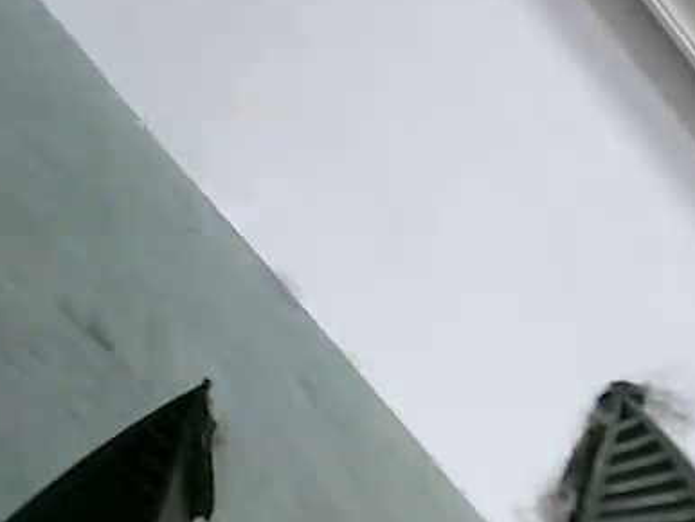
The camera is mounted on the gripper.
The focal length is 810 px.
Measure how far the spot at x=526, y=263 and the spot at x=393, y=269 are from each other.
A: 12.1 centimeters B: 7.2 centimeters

B

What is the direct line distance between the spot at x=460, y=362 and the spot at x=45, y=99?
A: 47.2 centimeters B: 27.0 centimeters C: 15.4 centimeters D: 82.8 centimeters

B

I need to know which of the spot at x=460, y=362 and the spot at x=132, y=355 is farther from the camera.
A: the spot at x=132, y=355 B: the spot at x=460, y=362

B

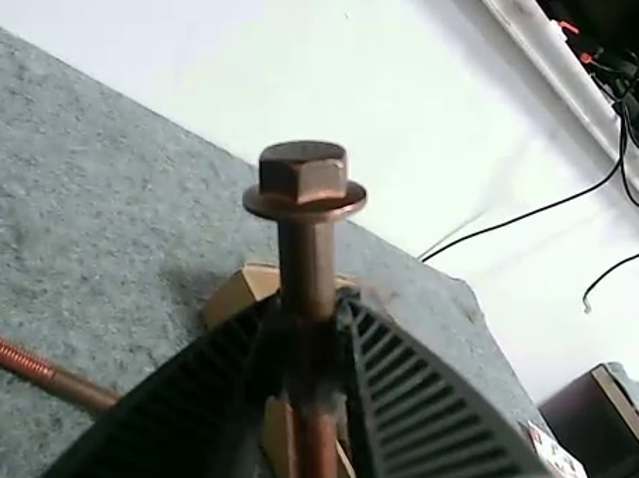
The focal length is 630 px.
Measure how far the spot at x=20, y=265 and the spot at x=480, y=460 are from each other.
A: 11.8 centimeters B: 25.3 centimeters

B

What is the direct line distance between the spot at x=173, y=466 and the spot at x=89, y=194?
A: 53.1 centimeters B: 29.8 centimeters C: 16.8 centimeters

B

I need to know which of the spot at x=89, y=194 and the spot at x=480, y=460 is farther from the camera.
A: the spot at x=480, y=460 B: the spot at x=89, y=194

B

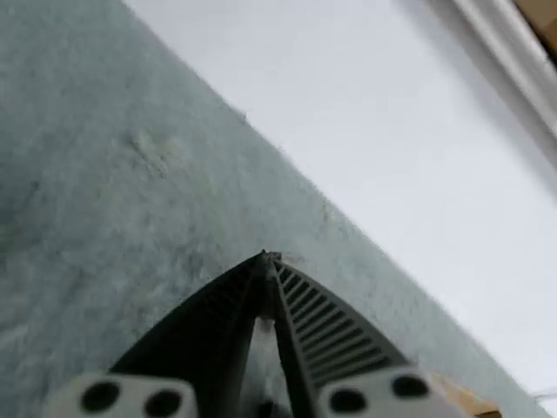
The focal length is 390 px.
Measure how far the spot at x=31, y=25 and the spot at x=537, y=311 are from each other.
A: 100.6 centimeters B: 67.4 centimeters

B

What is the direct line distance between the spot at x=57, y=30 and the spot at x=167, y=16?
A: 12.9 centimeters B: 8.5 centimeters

A

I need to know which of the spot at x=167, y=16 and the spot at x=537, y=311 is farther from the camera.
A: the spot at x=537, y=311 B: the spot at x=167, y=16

A

